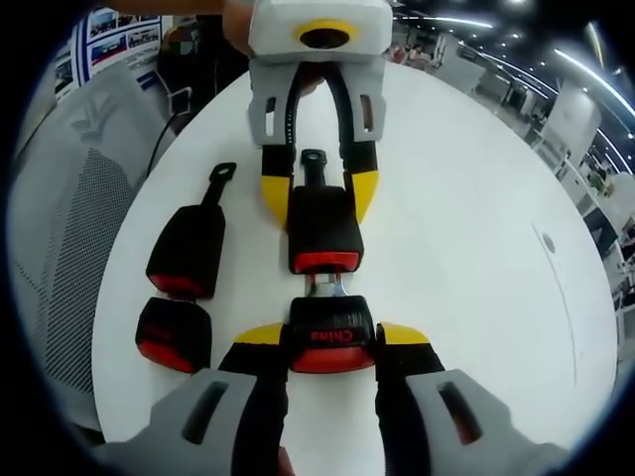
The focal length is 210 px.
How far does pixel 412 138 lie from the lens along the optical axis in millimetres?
290

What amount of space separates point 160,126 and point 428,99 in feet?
2.086

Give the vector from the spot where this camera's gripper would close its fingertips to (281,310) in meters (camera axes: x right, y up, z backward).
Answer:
(-0.034, 0.010, -0.013)

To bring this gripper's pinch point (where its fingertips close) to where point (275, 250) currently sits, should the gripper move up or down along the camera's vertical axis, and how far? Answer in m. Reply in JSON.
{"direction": "up", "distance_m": 0.051}

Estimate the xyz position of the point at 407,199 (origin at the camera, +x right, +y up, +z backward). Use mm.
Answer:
(90, 41, -213)

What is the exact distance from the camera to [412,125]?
31.8 centimetres

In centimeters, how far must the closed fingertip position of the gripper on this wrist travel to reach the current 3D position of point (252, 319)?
5.5

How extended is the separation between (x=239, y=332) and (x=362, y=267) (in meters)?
0.106

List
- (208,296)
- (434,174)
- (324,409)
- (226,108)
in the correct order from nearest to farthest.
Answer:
(324,409), (208,296), (434,174), (226,108)

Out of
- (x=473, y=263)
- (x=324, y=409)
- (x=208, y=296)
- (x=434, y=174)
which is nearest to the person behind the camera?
(x=324, y=409)

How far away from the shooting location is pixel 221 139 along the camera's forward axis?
24.9cm

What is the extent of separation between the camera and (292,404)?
0.332ft

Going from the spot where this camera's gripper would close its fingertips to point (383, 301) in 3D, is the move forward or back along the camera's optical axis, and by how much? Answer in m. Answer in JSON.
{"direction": "forward", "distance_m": 0.025}

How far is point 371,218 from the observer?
19.4cm

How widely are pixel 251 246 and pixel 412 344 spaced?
5.41 inches

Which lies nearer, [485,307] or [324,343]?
[324,343]

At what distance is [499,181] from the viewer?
0.880 feet

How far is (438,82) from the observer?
0.717 metres

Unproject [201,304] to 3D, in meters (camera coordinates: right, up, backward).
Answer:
(-0.091, -0.051, -0.132)

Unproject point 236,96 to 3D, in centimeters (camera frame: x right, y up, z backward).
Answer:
(-18.8, 30.2, -34.8)

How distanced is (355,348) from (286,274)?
0.077 metres

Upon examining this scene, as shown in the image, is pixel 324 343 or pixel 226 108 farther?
pixel 226 108

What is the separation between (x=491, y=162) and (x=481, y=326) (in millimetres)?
341

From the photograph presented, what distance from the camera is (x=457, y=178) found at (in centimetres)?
24.9

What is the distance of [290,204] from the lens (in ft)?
0.520

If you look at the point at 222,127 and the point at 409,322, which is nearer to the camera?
the point at 409,322

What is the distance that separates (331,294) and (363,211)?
0.070 metres
